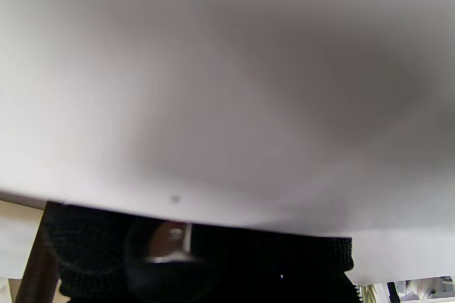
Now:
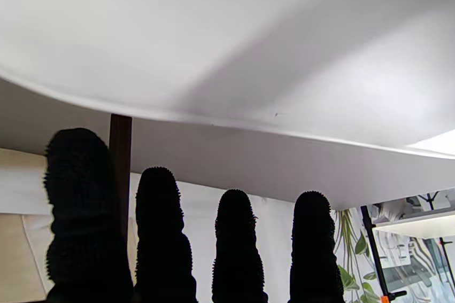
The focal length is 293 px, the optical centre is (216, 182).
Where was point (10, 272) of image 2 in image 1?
out of view
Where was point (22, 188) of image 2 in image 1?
out of view
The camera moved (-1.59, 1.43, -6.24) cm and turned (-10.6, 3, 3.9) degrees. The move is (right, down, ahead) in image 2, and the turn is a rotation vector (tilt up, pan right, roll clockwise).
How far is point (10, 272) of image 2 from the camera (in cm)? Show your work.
Same point in image 1: out of view, so can't triangulate
Estimated depth ~ 28.4 cm
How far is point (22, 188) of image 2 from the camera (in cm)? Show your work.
Same point in image 1: out of view, so can't triangulate
Estimated depth ~ 32.4 cm
